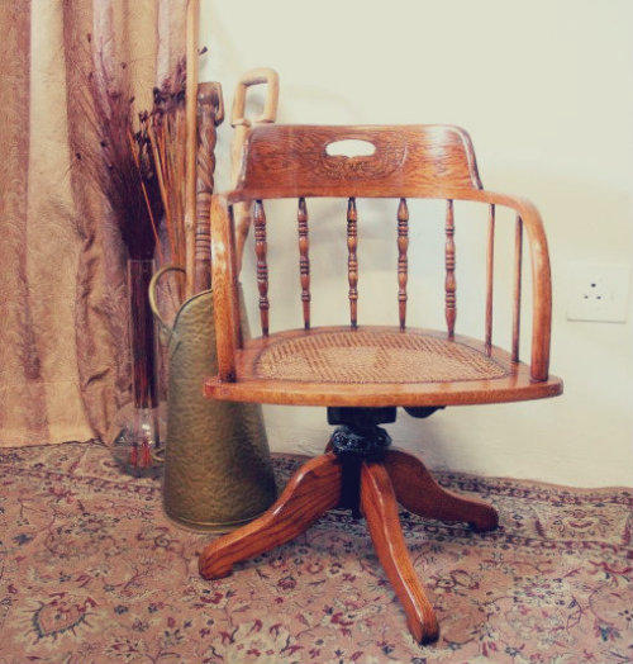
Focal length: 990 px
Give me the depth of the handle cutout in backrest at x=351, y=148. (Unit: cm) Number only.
188.6
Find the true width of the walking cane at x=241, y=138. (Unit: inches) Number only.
3.2
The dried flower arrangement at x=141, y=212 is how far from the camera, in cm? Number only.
190.1
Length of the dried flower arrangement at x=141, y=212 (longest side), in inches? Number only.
30.3
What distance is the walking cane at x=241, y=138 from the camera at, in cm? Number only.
182.5
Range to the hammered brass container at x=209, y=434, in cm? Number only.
172.6
